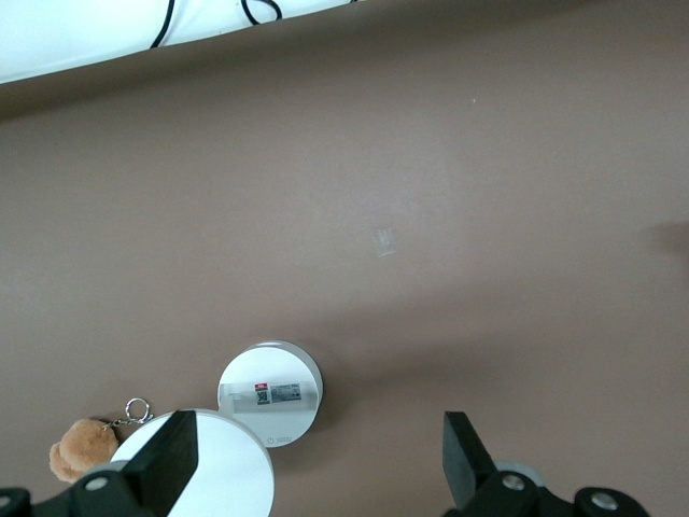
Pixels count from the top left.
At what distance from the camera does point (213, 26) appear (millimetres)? 494 millimetres.
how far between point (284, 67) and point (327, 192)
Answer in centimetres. 15.7 centimetres.
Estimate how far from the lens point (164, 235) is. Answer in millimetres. 508 millimetres.
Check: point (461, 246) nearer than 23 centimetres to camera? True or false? False.
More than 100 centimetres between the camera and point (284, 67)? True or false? False.
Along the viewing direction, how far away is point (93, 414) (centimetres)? 52.1 centimetres.
